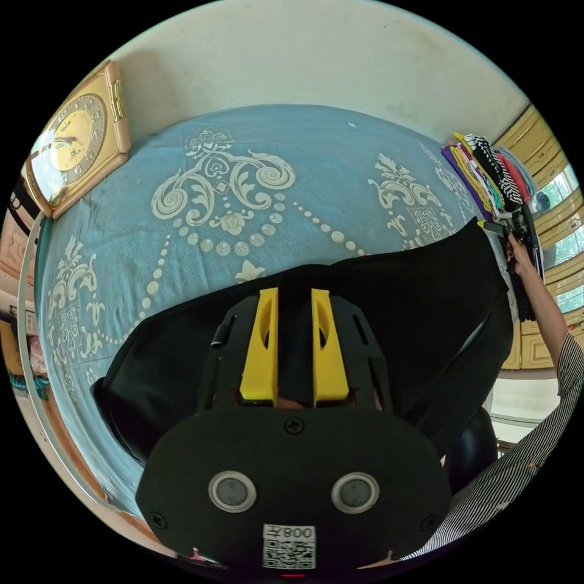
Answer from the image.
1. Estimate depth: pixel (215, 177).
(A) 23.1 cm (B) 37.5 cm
(A)
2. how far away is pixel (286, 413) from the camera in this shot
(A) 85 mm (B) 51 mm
(B)
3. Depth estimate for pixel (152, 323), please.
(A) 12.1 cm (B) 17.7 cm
(B)
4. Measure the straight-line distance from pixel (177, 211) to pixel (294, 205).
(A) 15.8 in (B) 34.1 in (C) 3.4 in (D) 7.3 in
(D)
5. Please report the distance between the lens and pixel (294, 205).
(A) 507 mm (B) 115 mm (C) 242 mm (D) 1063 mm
(C)
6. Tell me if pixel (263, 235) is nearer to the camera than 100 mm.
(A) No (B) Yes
(A)
